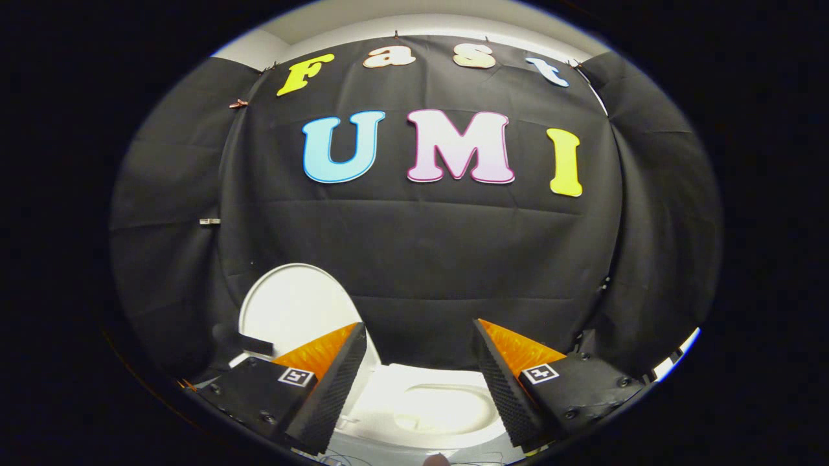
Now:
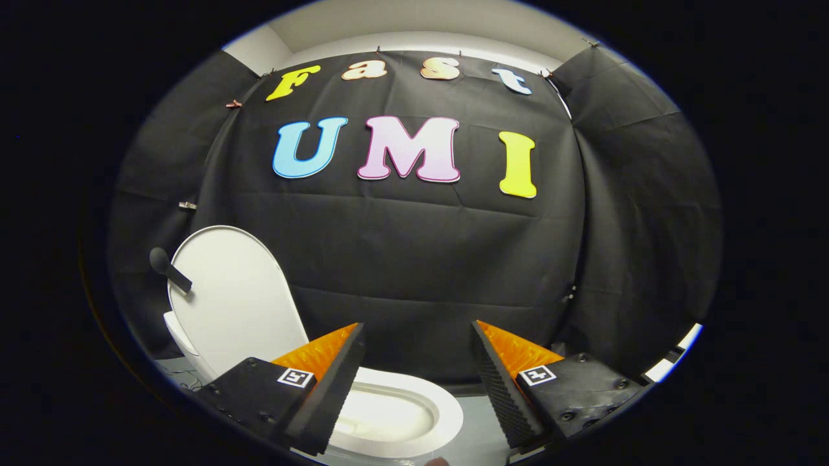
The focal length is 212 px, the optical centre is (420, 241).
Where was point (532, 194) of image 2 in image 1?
[578, 193]
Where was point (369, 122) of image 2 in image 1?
[411, 116]
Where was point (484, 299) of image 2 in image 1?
[533, 294]
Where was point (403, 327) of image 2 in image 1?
[461, 323]
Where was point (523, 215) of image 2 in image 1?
[570, 213]
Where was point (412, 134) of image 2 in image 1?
[461, 131]
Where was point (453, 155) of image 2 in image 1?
[506, 154]
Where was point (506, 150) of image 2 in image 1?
[554, 148]
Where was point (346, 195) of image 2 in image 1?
[397, 199]
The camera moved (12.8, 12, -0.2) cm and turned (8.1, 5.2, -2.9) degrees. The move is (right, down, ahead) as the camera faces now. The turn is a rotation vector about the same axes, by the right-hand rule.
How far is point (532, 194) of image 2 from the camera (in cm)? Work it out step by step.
Same point in image 1: (578, 193)
Lens distortion: too large to triangulate
Depth ~ 71.2 cm
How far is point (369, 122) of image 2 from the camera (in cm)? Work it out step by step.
Same point in image 1: (411, 116)
Lens distortion: too large to triangulate
Depth ~ 69.7 cm
